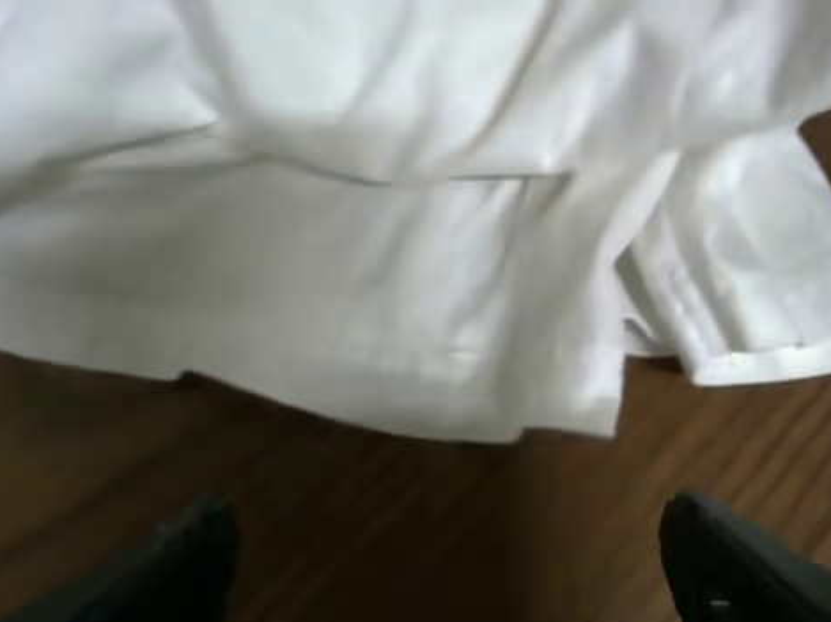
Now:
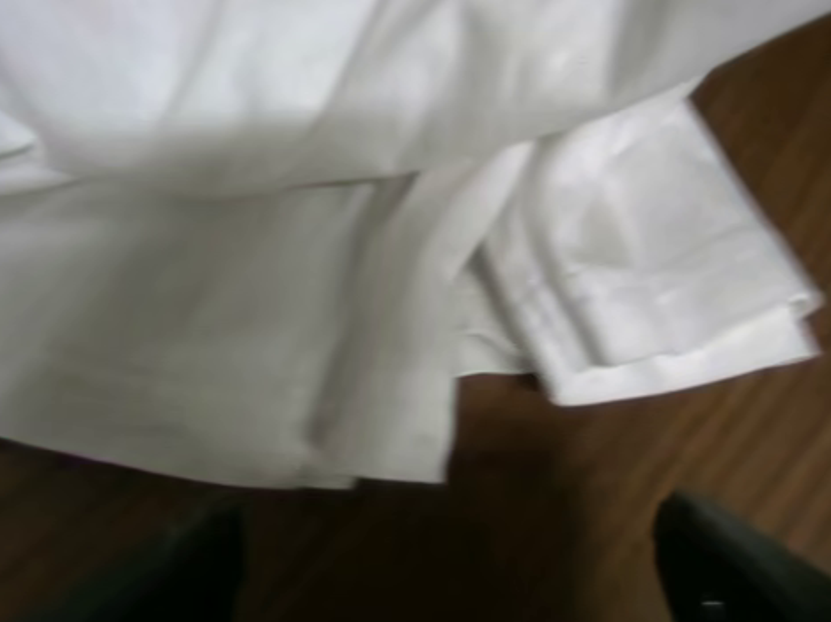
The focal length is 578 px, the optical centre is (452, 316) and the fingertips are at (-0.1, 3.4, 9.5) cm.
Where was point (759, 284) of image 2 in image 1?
out of view
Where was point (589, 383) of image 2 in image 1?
[723, 367]
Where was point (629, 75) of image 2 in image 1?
[791, 97]
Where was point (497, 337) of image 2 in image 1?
[642, 323]
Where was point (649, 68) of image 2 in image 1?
[813, 91]
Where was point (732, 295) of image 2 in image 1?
out of view
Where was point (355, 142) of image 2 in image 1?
[522, 141]
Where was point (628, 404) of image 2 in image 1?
[743, 390]
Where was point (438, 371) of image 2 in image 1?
[612, 343]
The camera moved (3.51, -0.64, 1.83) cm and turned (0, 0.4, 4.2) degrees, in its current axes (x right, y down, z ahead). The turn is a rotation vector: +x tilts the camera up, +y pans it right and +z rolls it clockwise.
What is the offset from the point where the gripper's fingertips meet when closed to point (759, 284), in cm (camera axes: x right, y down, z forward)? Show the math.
Same point in image 1: out of view, so can't triangulate
Depth by eye ≈ 11.8 cm
Right of the camera = (x - centre x) × depth / focal length = (759 - 452) × 11.8 / 578 = 6.3 cm
Down from the camera = (y - centre y) × depth / focal length = (284 - 316) × 11.8 / 578 = -0.7 cm
From the fingertips = (right, down, depth) - fingertips = (6.3, -0.7, 11.8) - (-0.1, 3.4, 9.5) = (6.4, -4.1, 2.3) cm
Between the fingers? no
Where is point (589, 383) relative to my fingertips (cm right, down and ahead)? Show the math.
Same point in image 1: (723, 367)
Lens distortion: small
With the camera's turn undone = (723, 367) rotated by (0, -0.4, -4.2) degrees = (721, 347)
Parallax in x = 721 - 589 = 132 px
Pixels from centre = 721 - 452 = 269 px
Depth = (focal length × move right - pixels from centre × move ahead) / parallax = (578 × 3.51 - 269 × 1.83) / 132 = (2028.78 - 492.27) / 132 = 1536.51 / 132 = 11.6 cm
Right of the camera = (x - centre x) × depth / focal length = (589 - 452) × 11.6 / 578 = 2.7 cm
Down from the camera = (y - centre y) × depth / focal length = (383 - 316) × 11.6 / 578 = 1.3 cm
From the fingertips = (right, down, depth) - fingertips = (2.7, 1.3, 11.6) - (-0.1, 3.4, 9.5) = (2.8, -2.1, 2.1) cm
Between the fingers? no
